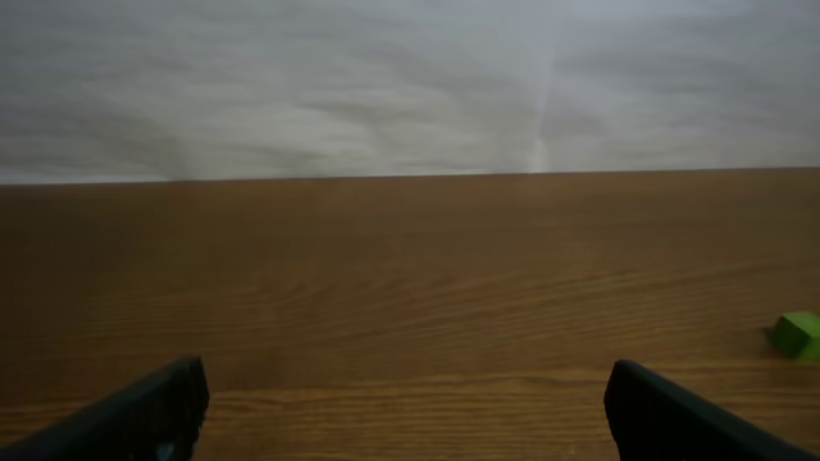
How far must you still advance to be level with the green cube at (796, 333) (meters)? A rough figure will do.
0.21
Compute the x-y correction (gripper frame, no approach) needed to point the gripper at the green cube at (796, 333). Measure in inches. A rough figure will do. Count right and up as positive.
[12, -6]
